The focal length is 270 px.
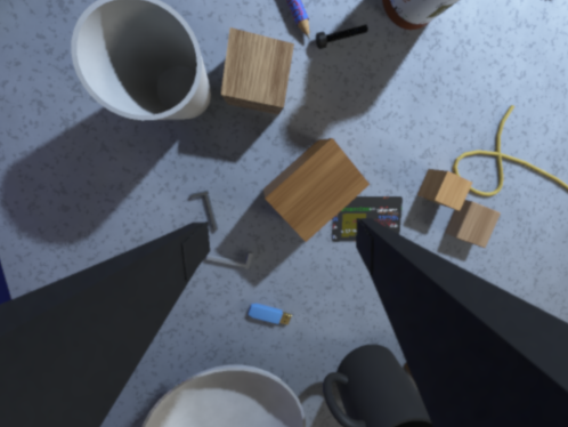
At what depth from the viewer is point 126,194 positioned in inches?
11.18

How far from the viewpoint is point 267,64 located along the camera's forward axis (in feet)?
0.709

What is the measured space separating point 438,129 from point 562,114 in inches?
6.91

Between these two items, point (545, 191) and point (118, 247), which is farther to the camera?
point (545, 191)

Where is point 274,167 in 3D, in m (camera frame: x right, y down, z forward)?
(-0.009, -0.052, 0.290)

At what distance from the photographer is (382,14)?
10.26 inches

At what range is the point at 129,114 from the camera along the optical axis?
173mm

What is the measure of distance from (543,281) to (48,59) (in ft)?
2.091

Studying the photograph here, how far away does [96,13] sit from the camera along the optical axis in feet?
0.525

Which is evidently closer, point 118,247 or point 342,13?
point 342,13

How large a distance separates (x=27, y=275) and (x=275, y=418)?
1.037 feet

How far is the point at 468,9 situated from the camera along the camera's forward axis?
0.266 m

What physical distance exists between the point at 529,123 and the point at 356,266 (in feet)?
0.926

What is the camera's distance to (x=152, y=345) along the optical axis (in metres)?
0.327

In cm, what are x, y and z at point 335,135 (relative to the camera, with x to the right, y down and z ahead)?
(5.9, -8.8, 28.8)

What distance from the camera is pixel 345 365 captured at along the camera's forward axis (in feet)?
1.142

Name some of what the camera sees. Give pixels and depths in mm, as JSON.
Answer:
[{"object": "bolt", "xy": [338, 35], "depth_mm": 252}, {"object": "hex key", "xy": [208, 206], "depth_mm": 290}, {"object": "cup", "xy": [139, 58], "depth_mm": 217}, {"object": "plug", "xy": [269, 314], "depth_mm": 324}, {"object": "card", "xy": [366, 208], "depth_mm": 311}, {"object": "block", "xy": [315, 187], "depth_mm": 240}]
